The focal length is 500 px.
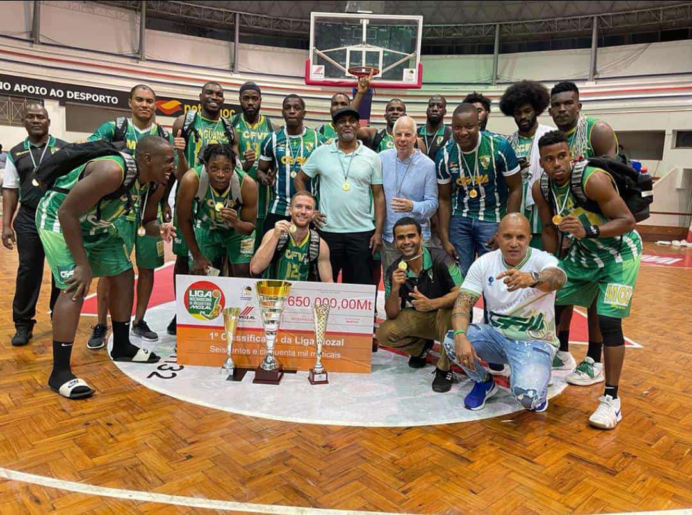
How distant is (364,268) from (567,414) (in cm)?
170

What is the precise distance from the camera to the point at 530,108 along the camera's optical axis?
159 inches

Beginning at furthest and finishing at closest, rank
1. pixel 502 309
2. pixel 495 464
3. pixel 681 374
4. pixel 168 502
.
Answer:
pixel 681 374
pixel 502 309
pixel 495 464
pixel 168 502

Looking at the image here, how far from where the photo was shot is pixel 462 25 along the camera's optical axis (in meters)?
18.2

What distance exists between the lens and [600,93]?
15789mm

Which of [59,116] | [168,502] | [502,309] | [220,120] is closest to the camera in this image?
[168,502]

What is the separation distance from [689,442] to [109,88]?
55.6 feet

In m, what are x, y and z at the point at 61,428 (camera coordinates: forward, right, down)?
(2.62, -1.47, 0.88)

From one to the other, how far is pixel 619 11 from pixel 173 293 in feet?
56.5

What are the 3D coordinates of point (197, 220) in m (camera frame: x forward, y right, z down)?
(3.89, -1.15, -0.28)

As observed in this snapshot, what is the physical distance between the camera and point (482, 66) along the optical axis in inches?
725

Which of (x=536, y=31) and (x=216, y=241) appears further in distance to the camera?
(x=536, y=31)

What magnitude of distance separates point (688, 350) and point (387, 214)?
2.90 meters

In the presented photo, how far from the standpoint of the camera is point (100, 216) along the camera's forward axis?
3143 millimetres

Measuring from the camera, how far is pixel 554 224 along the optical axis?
3385mm

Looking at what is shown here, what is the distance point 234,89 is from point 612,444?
17.3 meters

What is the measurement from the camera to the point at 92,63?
15414 mm

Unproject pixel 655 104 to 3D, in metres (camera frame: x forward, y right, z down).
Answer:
(15.10, 9.25, -4.59)

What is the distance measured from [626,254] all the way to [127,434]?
2995mm

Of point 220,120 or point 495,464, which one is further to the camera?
point 220,120

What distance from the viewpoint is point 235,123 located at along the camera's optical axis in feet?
15.4

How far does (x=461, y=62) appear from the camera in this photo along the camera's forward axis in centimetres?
1862

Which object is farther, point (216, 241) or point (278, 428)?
point (216, 241)
